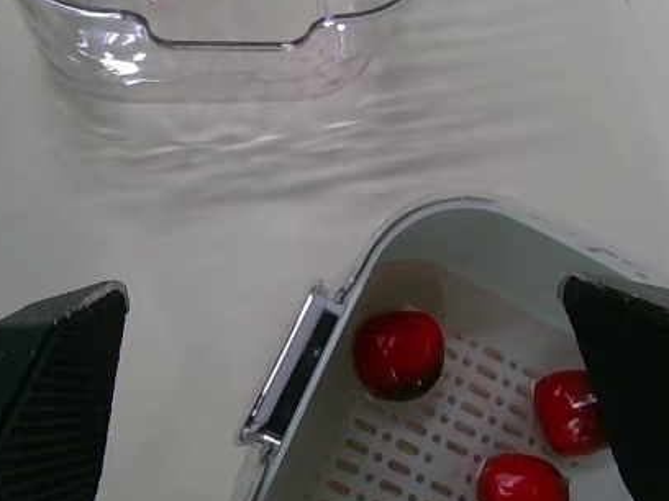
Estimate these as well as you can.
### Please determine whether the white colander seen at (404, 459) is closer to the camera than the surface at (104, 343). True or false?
false

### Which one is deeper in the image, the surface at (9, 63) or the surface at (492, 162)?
the surface at (492, 162)

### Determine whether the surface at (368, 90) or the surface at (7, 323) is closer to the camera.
the surface at (7, 323)

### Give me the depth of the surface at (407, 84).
roughly 29.0 cm

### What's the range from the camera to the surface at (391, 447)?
roughly 24.0 cm

